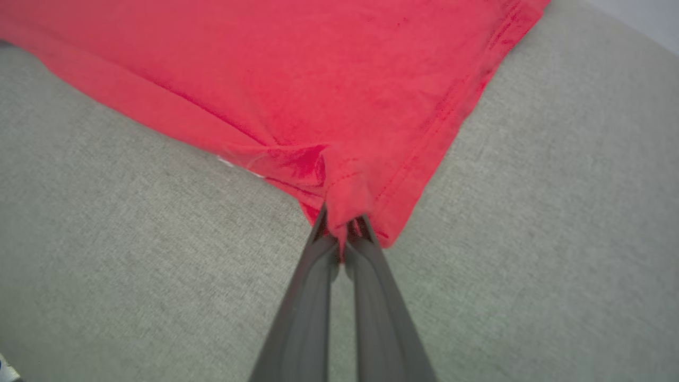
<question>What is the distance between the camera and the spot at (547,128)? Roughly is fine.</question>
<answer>163 mm</answer>
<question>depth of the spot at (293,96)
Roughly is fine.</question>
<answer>156 mm</answer>
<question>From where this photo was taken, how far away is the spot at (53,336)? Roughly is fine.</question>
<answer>129 mm</answer>
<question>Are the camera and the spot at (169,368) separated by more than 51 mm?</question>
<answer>yes</answer>
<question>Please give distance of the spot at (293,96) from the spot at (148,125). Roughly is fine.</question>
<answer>86 mm</answer>
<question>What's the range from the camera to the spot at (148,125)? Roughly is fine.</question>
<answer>149 mm</answer>
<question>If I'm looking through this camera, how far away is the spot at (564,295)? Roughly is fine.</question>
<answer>135 mm</answer>
